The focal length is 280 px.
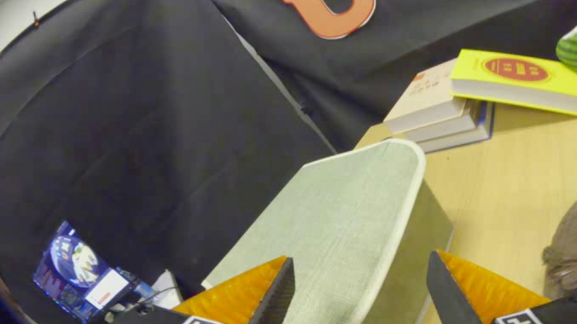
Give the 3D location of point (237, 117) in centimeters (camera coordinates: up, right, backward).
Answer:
(20.7, -21.5, -113.4)

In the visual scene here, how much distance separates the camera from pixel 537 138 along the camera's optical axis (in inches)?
13.10

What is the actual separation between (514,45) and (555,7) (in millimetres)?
177

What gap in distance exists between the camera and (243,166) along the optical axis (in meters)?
1.149

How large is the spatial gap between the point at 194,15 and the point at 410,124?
1.059 m

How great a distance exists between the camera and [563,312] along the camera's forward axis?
0.137ft

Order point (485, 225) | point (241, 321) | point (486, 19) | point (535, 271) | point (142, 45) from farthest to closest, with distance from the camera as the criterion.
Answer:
point (142, 45) → point (486, 19) → point (485, 225) → point (535, 271) → point (241, 321)

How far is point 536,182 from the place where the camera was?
275 millimetres

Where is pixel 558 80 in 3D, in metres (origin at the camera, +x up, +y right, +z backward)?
(0.171, 0.471, -0.305)

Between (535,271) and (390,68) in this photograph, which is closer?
(535,271)

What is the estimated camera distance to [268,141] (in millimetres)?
1169

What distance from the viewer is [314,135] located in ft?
3.980

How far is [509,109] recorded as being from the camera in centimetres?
45.7

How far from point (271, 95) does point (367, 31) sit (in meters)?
0.539

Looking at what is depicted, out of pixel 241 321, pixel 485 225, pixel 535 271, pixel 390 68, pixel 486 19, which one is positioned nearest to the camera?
pixel 241 321

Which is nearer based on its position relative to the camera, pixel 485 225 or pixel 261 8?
pixel 485 225

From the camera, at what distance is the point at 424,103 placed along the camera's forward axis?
502 millimetres

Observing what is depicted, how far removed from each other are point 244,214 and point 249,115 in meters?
0.465

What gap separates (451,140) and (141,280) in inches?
52.28

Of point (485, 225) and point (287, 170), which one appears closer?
point (485, 225)

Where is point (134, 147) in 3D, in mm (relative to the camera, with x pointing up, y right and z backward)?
(56, -633, -1012)

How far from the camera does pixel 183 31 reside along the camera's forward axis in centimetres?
102.2

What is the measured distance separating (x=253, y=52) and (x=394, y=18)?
651mm
